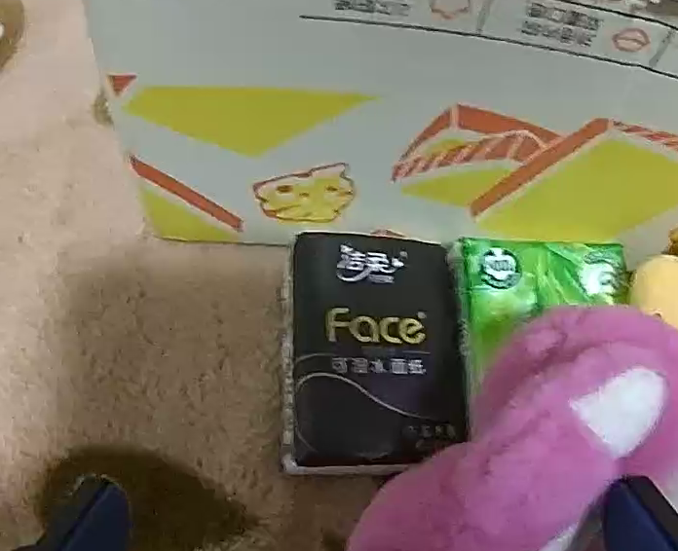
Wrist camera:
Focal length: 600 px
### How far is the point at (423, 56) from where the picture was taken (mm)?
121 millimetres

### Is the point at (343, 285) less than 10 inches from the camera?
Yes

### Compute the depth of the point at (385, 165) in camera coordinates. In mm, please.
154 millimetres

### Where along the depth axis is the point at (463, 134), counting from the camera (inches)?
5.6 inches

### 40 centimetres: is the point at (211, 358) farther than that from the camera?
No

